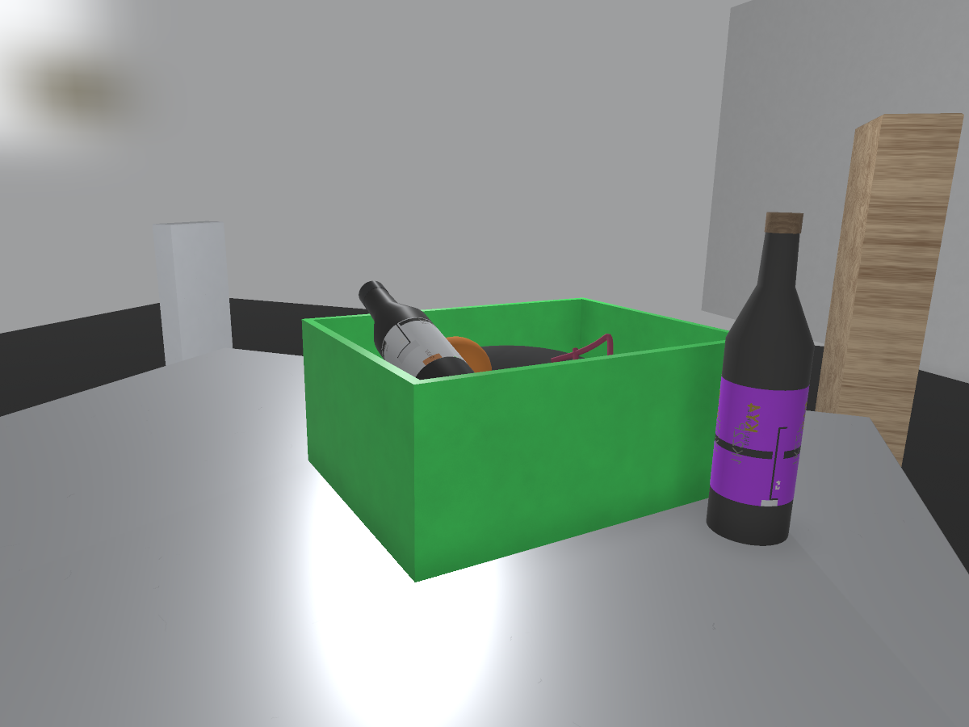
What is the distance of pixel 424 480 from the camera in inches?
21.86

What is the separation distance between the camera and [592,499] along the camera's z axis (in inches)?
25.80

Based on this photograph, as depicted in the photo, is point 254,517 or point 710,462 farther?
point 710,462

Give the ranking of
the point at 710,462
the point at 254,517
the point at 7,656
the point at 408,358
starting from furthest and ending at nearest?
the point at 710,462 → the point at 254,517 → the point at 408,358 → the point at 7,656

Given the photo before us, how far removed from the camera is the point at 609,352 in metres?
0.796

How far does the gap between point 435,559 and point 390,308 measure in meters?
0.247

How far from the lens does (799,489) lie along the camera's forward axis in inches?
30.24

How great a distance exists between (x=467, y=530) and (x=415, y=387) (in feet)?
0.461

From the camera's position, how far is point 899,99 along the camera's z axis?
429.3cm

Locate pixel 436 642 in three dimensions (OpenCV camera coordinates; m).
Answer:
(-0.034, 0.200, 0.498)

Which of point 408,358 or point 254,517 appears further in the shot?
point 254,517

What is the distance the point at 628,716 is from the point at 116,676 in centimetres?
33.3

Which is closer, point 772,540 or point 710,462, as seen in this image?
point 772,540

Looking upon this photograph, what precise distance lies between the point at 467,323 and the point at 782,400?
1.316ft

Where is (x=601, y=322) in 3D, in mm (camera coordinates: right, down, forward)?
(157, -55, 936)

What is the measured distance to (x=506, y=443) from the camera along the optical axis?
1.932 ft

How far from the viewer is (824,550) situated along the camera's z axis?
2.094 feet

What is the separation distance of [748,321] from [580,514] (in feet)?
0.763

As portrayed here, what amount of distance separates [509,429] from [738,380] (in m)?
0.214

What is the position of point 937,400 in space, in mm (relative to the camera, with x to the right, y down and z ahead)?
(2380, 193, 3643)

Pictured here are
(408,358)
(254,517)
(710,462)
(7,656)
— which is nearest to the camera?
(7,656)

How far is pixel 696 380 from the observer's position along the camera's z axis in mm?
693

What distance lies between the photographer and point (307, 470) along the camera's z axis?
2.604 ft
